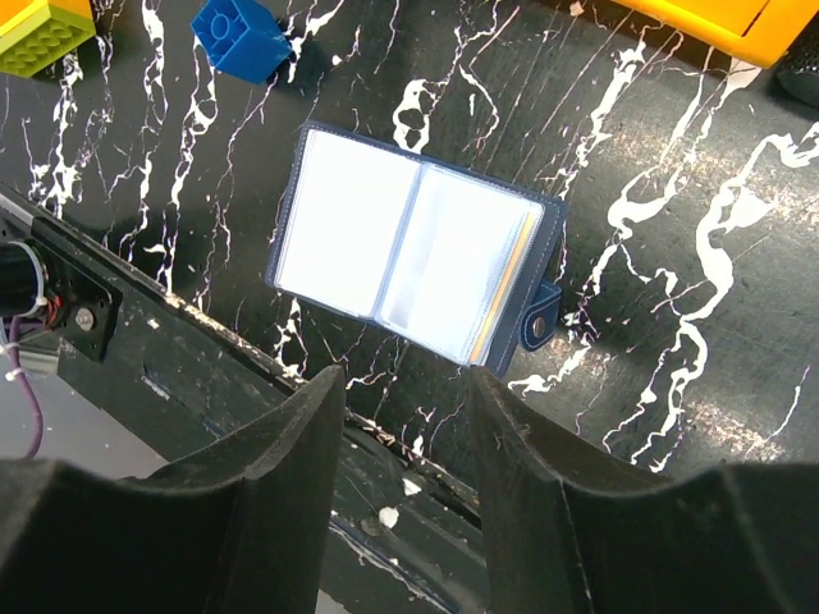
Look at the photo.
Q1. Which way should the camera pan to push the yellow block near column 723, row 24 further from the centre of the view, right or left?
A1. left

Q2. Would the right arm have the shorter reach to the yellow block near column 723, row 24, if arms stood at the photo's left and right edges?
A2. yes

Q3. In a camera coordinate system whose z axis points into the scene, would the blue block near column 239, row 35 sit at a higher z than the yellow block near column 723, row 24?
A3. yes

Q4. If they were exactly equal in size, which would fill less of the frame: the yellow block near column 723, row 24 or the blue block near column 239, row 35?
A4. the blue block

